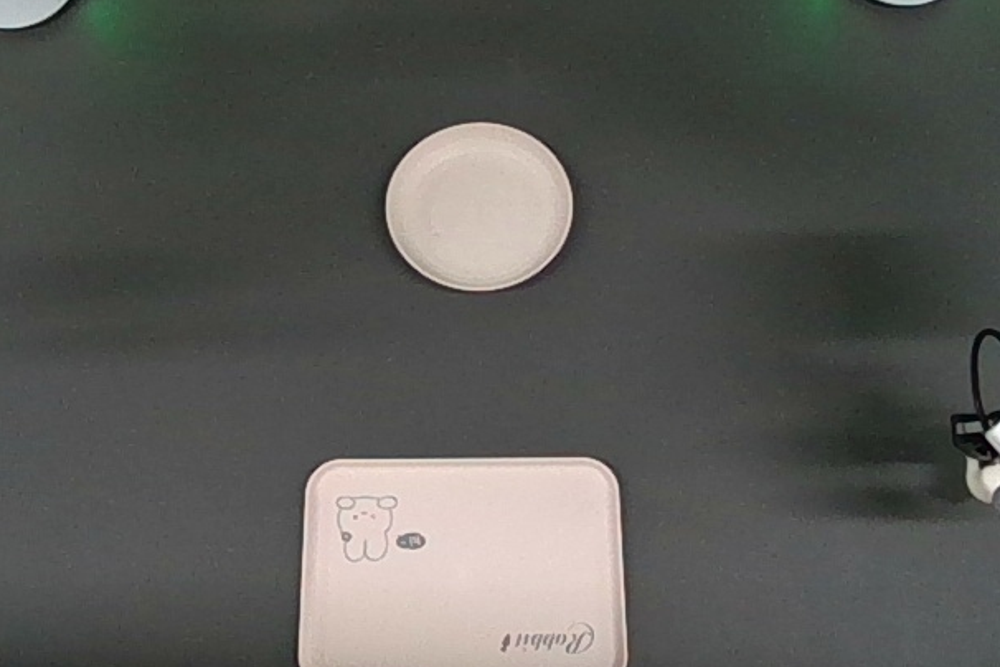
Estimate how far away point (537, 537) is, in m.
1.03
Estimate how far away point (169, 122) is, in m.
1.21
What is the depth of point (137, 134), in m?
1.21
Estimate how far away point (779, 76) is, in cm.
119.6
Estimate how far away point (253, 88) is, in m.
1.23
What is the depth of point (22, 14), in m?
1.25
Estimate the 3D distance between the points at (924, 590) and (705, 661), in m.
0.22
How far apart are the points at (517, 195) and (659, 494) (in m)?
0.35
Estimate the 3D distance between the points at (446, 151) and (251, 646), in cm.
55.2
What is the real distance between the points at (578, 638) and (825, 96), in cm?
64.8
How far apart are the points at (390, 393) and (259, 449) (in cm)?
14.2
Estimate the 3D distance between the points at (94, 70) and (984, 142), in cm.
99.2
